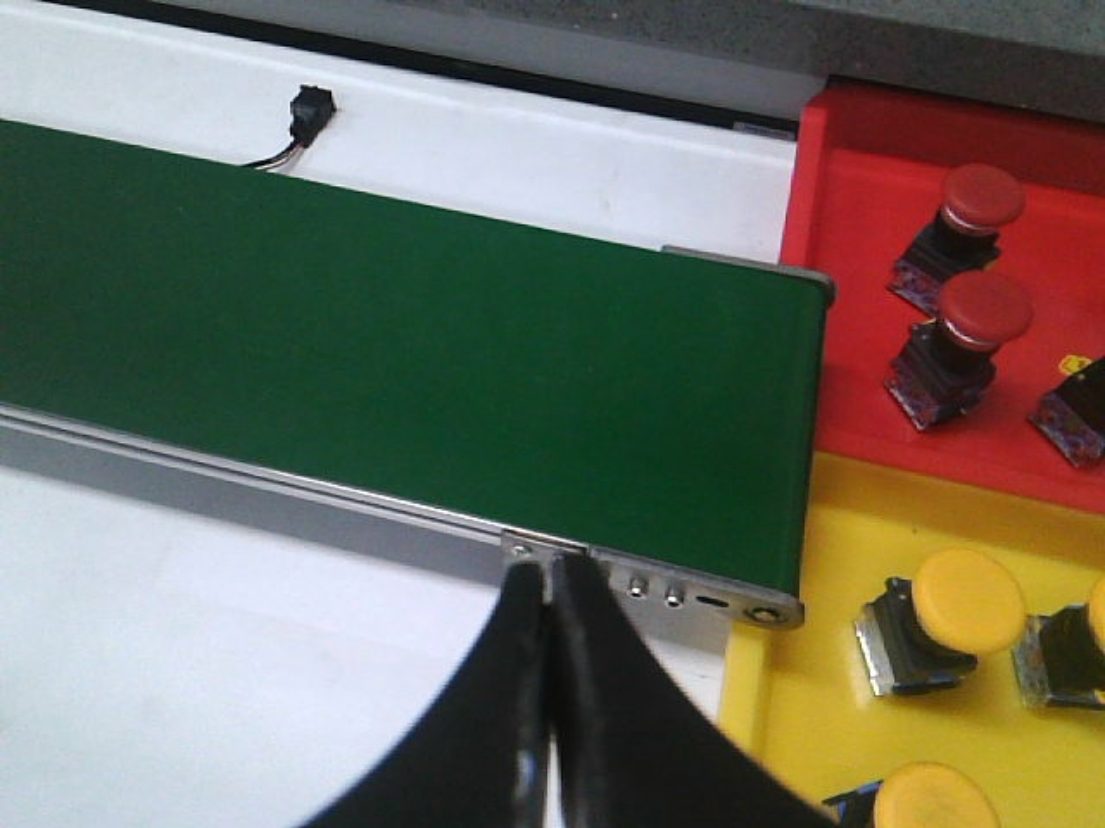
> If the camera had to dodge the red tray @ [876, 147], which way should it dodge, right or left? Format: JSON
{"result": "left"}
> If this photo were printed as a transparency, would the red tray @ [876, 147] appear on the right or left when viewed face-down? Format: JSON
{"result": "left"}
